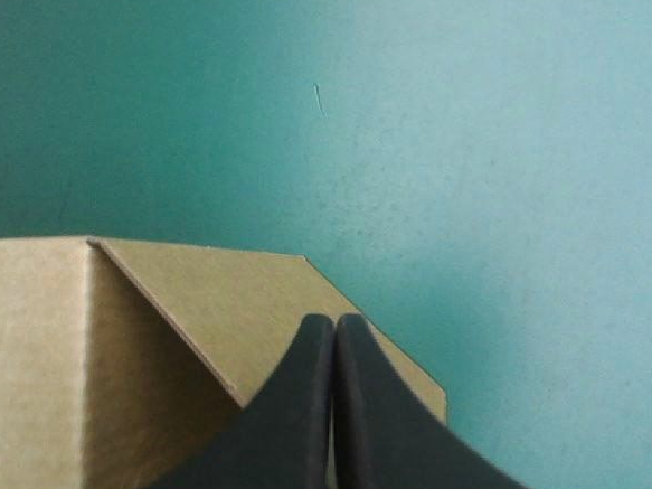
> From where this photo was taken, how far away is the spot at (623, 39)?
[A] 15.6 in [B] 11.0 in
B
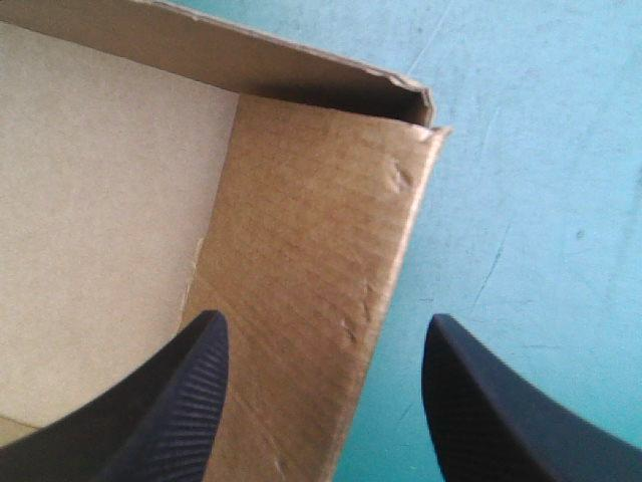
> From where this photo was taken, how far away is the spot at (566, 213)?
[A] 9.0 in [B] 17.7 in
A
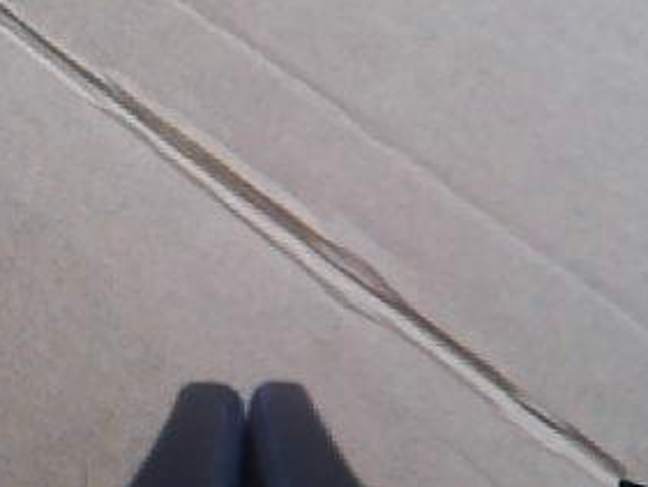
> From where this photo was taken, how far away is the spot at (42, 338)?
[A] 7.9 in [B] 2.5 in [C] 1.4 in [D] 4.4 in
A
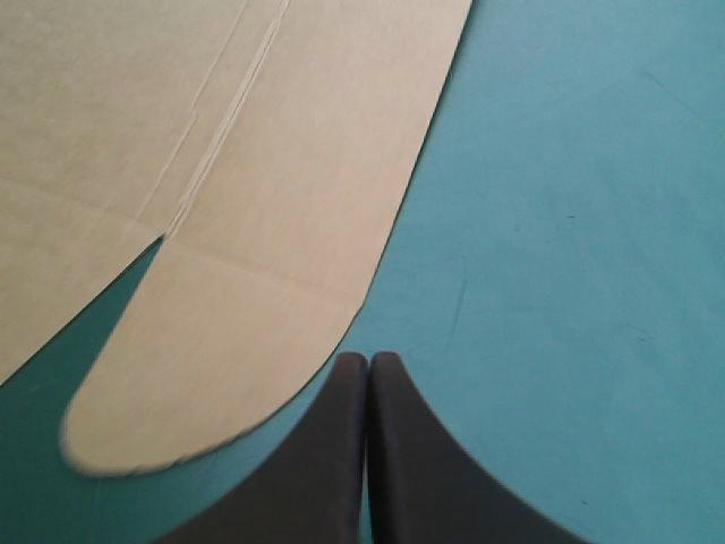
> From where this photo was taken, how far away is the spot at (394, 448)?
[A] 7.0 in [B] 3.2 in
B
